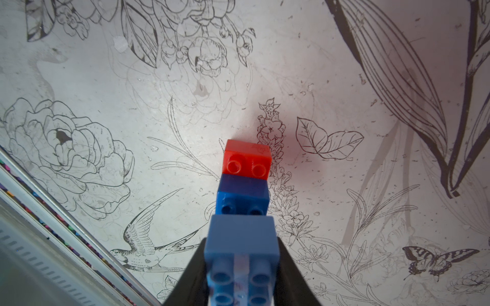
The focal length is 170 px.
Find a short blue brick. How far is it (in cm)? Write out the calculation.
Position in the image: (242, 196)
Opposite edges: (217, 193), (269, 197)
Apparent span = sqrt((269 - 217)^2 + (197 - 193)^2) = 52 px
Real span: about 3.1 cm
Distance from the camera = focal length * real span / apparent span = 170 * 3.1 / 52 = 10.1 cm
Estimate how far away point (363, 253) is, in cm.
22.5
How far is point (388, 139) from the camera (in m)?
0.163
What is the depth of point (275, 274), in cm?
7.4
